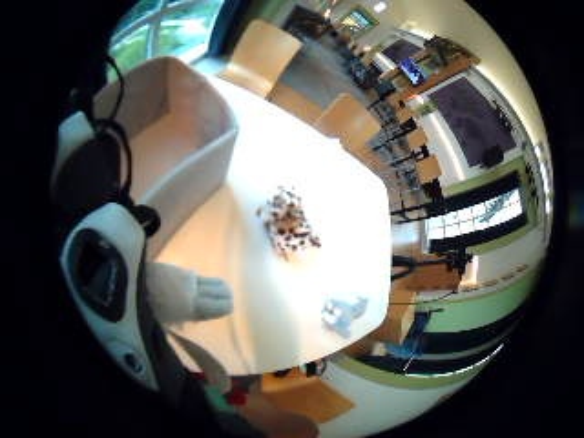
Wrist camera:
farther from lens, the spot at pixel x=283, y=104 or the spot at pixel x=218, y=196 = The spot at pixel x=283, y=104.
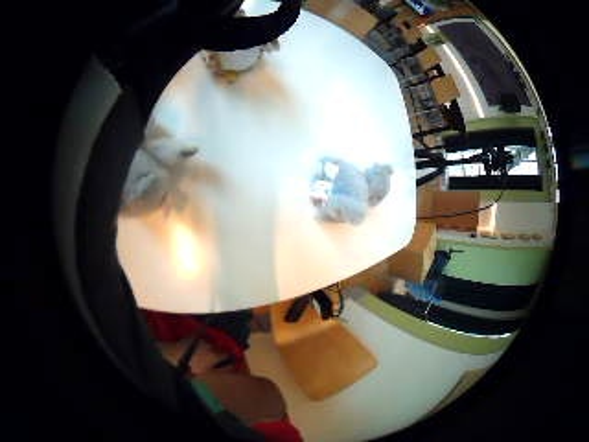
farther from lens, the spot at pixel x=346, y=144 or the spot at pixel x=205, y=186 = The spot at pixel x=346, y=144.
